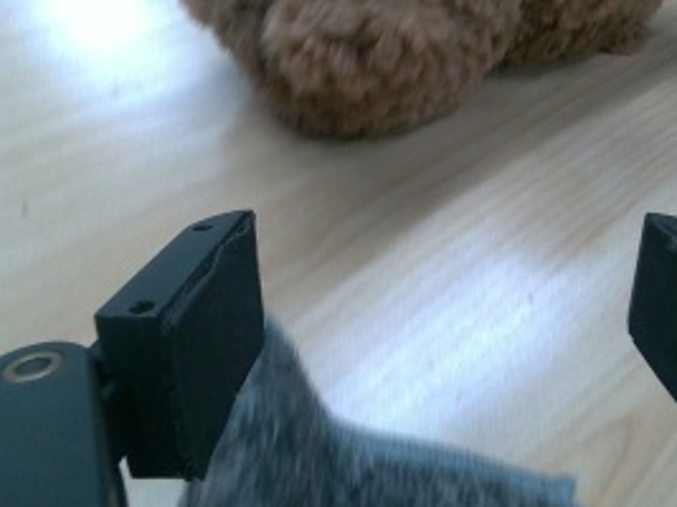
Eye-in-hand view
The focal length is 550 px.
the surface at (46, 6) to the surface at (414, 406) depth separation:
154 mm
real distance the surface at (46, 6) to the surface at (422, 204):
252 mm
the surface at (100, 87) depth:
288 mm
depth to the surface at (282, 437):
165 mm
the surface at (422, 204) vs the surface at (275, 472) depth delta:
78 mm
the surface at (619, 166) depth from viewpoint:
249 mm
